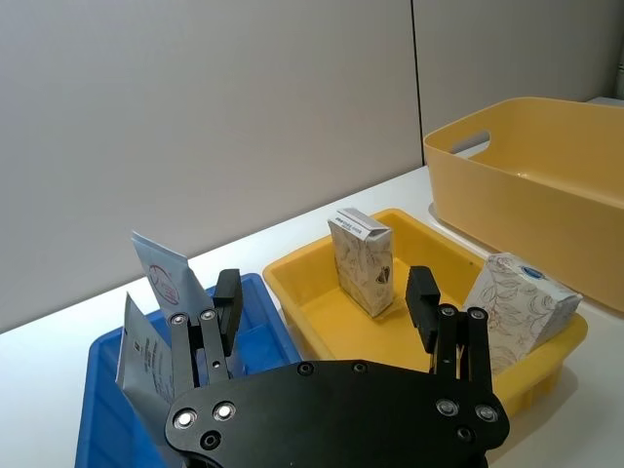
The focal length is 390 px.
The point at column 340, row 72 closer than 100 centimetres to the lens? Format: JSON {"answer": true}
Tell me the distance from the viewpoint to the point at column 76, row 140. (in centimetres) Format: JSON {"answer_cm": 45.3}
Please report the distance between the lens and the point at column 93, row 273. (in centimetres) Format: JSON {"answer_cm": 53.9}
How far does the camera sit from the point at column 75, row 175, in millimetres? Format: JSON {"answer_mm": 470}
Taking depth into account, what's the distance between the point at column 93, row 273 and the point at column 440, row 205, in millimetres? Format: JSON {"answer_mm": 497}
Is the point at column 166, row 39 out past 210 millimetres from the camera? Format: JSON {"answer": true}
